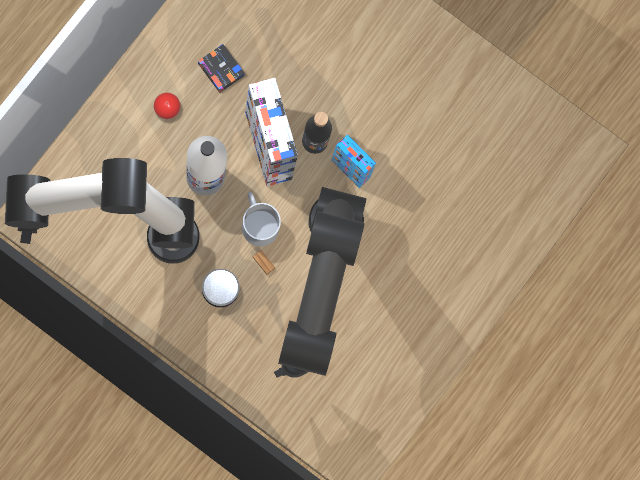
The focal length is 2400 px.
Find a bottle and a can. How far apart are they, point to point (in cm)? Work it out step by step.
Bottle: at (317, 133), depth ~ 535.8 cm
Can: at (220, 288), depth ~ 541.5 cm
Offset across the image ~ 41.0 cm
Depth offset = 541.5 - 535.8 = 5.7 cm
Distance = sqrt(offset across the image**2 + depth offset**2) = sqrt(41.0**2 + 5.7**2) = 41.4 cm
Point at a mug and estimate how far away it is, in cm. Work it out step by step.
Location: (260, 223)
Edge pixels: (256, 245), (265, 203)
Apparent span = sqrt((265 - 256)**2 + (245 - 203)**2) = 43 px
Actual span ~ 10.1 cm
Distance from the camera = focal length * actual span / apparent span = 2400 * 10.1 / 43 = 563.7 cm
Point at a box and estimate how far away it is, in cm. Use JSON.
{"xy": [271, 132], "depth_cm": 524.5}
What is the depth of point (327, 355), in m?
5.018
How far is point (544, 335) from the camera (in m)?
6.130
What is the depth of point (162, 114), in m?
5.468
